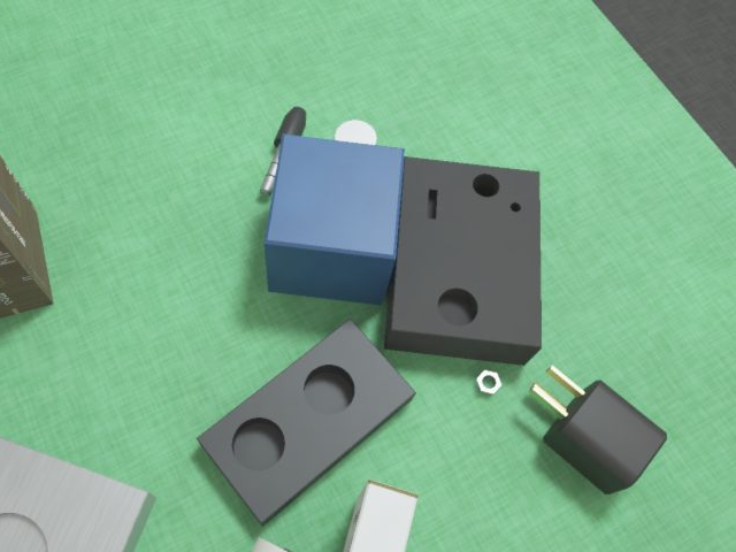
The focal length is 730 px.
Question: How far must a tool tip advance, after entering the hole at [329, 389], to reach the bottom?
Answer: 12 millimeters

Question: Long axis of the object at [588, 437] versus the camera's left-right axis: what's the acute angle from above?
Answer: 41 degrees

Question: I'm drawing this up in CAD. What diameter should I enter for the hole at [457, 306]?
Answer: 18 millimeters

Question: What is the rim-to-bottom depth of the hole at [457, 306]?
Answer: 10 millimeters

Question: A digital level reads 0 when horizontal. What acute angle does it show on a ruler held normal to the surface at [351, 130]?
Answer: 90 degrees

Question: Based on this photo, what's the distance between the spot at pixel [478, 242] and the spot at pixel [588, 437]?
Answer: 97 millimeters

